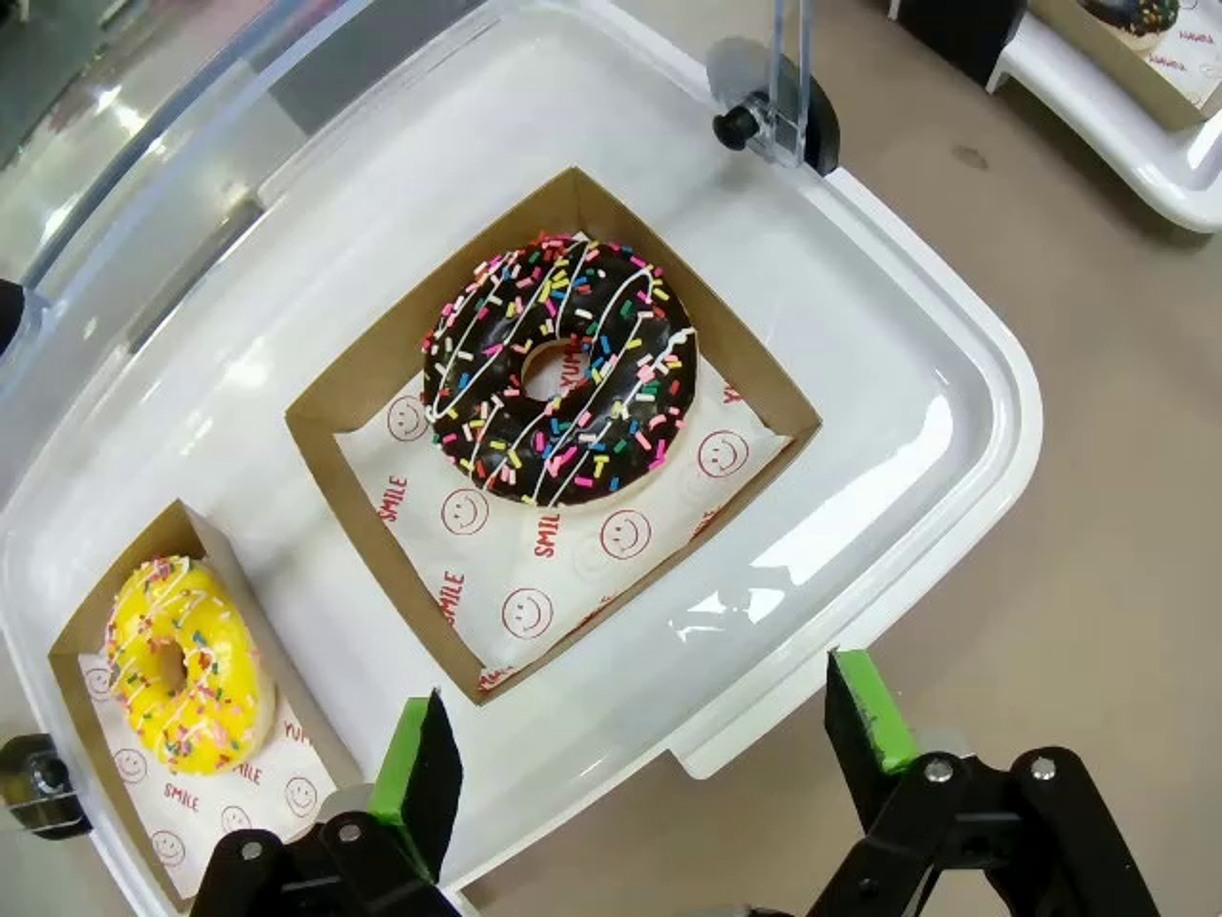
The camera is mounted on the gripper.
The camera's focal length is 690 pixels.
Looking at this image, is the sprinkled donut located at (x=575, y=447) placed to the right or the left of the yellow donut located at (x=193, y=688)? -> right
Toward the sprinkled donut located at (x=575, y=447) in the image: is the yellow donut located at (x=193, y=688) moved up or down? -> up
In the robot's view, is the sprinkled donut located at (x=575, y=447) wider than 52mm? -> yes
